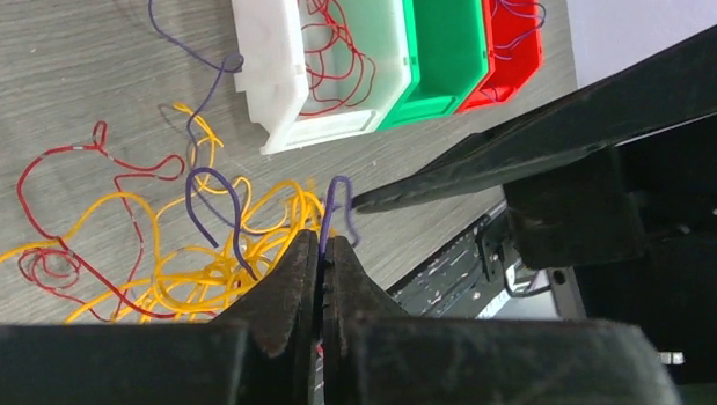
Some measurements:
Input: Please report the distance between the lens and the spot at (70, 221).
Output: 302 mm
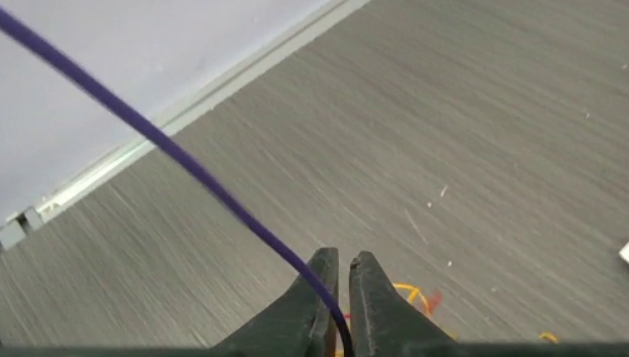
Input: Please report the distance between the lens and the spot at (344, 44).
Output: 576 mm
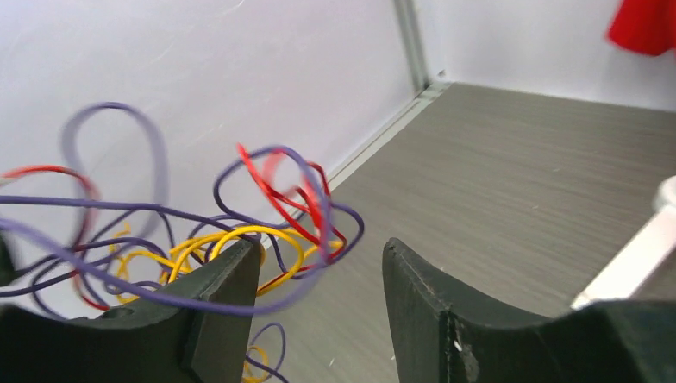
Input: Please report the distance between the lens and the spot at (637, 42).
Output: 455 mm
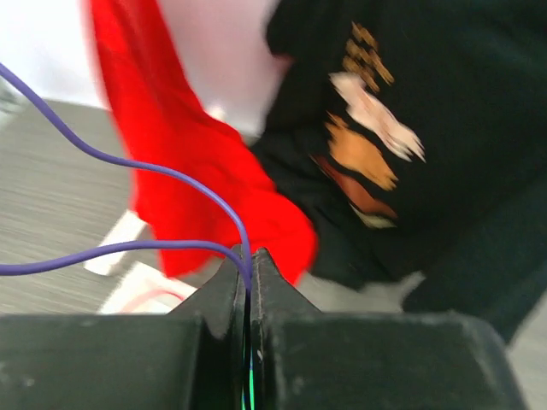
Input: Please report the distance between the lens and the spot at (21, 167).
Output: 634 mm
